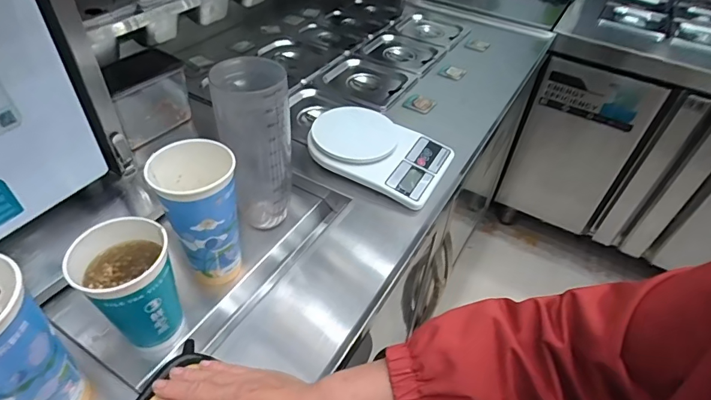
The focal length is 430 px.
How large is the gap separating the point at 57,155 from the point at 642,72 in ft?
3.842

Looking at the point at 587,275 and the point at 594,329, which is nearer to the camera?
the point at 594,329

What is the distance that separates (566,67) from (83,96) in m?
1.025

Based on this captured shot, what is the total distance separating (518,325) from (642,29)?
3.480ft

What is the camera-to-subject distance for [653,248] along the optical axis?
1.260 metres

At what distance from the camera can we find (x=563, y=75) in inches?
42.42

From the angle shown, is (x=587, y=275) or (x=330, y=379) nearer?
(x=330, y=379)

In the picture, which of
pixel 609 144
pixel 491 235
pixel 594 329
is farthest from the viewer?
pixel 491 235

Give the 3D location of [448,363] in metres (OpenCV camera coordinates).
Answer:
(0.075, 0.131, 0.345)

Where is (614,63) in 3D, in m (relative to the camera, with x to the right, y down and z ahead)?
(0.608, -0.322, 1.012)

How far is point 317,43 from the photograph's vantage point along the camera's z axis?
952mm

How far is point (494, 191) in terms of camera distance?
4.556 feet

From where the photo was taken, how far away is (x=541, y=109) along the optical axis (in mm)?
1170

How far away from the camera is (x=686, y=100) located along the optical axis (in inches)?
39.49

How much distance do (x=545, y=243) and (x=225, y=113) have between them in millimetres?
1334

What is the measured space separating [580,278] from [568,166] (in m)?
0.424

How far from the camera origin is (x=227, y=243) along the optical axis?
19.44 inches

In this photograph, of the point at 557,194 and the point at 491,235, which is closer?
the point at 557,194

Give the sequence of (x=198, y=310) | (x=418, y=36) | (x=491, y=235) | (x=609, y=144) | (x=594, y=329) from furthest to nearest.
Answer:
1. (x=491, y=235)
2. (x=609, y=144)
3. (x=418, y=36)
4. (x=198, y=310)
5. (x=594, y=329)

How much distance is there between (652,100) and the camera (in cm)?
103.7

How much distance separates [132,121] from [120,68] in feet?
0.307

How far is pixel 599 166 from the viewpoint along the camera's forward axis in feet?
3.929

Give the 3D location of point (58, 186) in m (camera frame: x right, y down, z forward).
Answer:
(-0.370, -0.017, 0.537)
